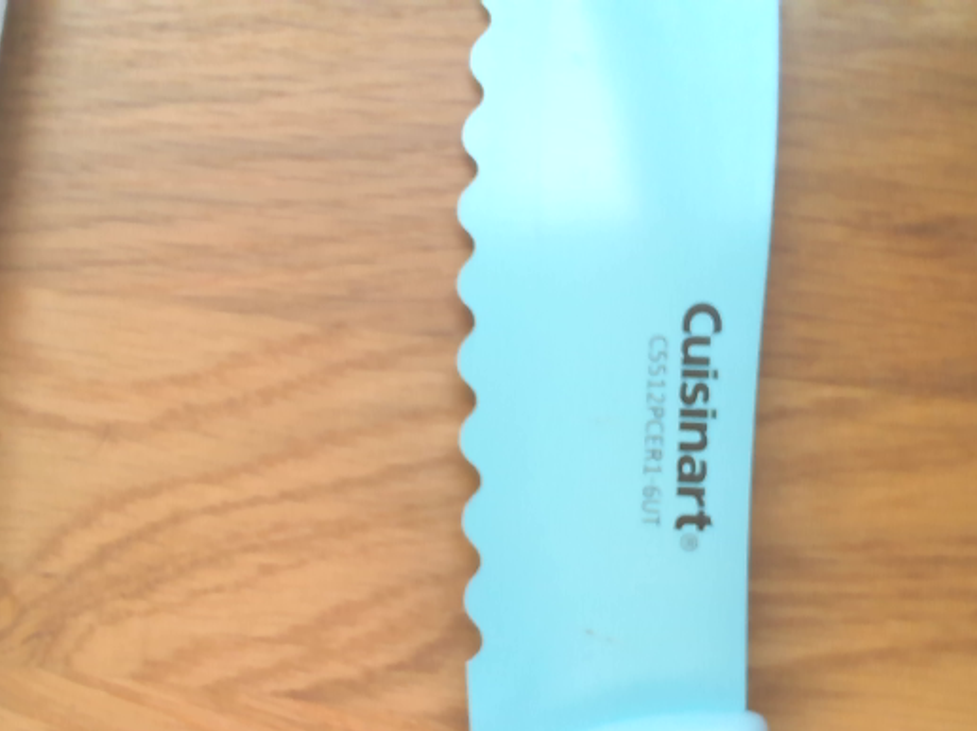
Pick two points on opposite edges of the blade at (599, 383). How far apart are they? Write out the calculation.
True size ~ 3.5 cm
Edges: (468, 381), (755, 386)
Size in the image = sqrt((755 - 468)**2 + (386 - 381)**2) = 287 px
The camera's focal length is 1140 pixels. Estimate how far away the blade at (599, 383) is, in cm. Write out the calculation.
Depth = focal length * true size / size in the image = 1140 * 3.5 / 287 = 13.9 cm
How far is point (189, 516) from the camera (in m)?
0.149
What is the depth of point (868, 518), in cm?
14.9
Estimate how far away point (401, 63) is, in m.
0.152
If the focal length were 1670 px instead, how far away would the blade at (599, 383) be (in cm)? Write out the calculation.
Depth = focal length * true size / size in the image = 1670 * 3.5 / 287 = 20.4 cm
